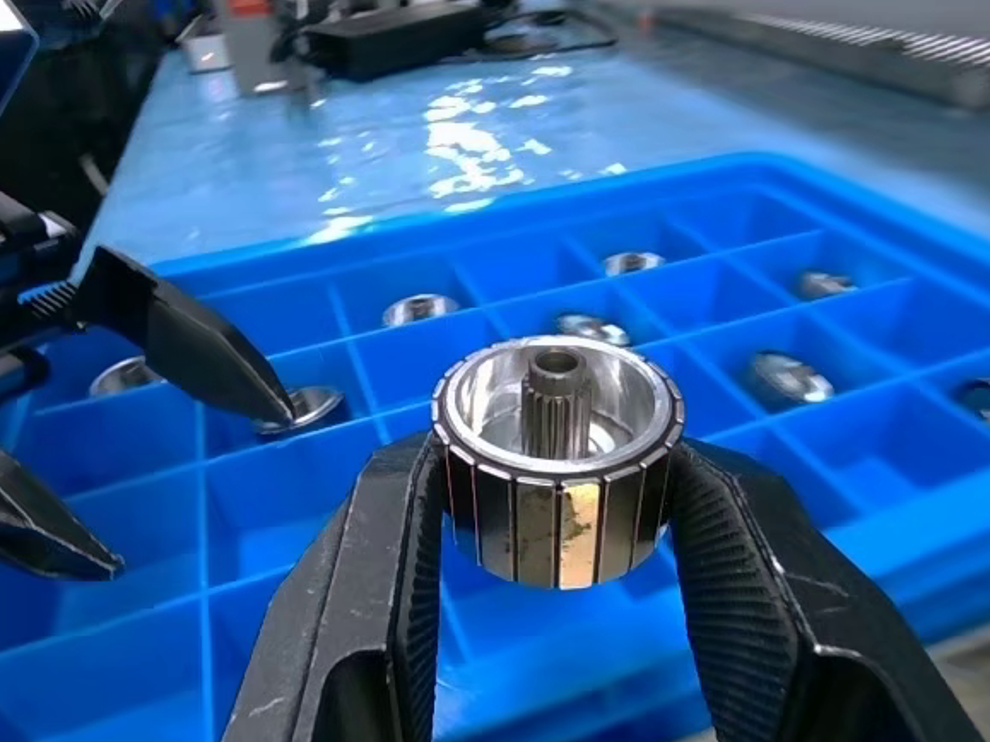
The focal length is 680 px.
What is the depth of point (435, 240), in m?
0.299
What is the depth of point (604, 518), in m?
0.086
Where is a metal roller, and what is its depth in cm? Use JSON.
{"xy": [558, 465], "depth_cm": 8.5}
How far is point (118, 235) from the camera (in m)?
0.457
